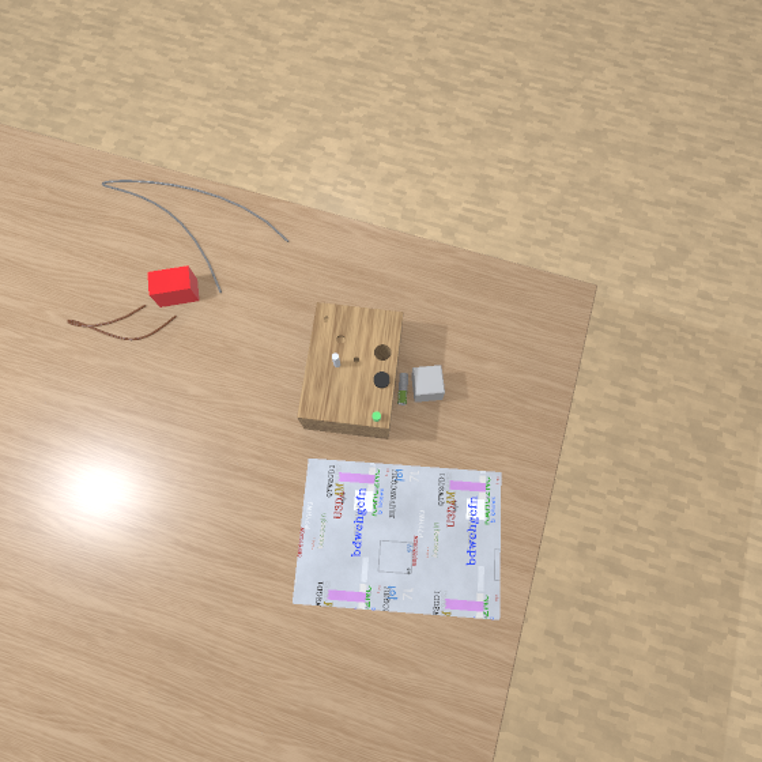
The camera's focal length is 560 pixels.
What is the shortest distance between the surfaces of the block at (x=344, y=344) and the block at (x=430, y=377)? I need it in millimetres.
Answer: 24
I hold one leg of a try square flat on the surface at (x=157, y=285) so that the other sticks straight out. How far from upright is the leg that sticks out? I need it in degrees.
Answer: 0
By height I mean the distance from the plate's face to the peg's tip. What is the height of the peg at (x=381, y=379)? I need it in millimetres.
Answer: 6
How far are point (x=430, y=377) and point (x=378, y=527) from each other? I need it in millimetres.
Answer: 238
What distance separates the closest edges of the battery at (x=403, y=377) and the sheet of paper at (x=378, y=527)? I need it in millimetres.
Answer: 95
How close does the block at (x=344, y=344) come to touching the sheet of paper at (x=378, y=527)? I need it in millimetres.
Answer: 38
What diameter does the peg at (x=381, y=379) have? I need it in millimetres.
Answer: 24
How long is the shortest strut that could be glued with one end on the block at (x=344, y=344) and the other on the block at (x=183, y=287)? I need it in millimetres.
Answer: 212
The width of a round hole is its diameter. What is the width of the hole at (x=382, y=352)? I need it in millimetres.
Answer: 26
